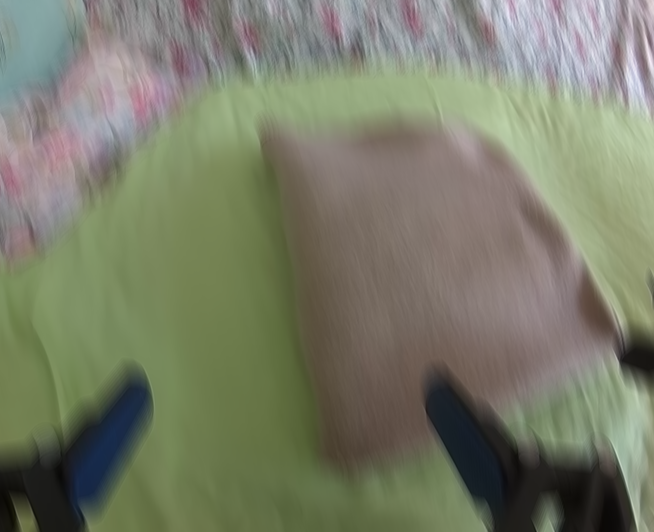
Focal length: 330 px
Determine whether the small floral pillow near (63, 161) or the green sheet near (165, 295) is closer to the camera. The green sheet.
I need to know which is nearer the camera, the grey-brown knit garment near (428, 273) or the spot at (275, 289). The grey-brown knit garment near (428, 273).
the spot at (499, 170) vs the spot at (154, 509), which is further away The spot at (499, 170).
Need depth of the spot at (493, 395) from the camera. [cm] ~16.0 cm.
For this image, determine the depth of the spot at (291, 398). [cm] ~19.5 cm.
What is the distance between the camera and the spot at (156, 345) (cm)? ~22.2 cm.
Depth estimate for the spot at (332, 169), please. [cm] ~25.3 cm.
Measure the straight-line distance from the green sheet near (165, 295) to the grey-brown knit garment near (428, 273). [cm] ~20.5 cm.
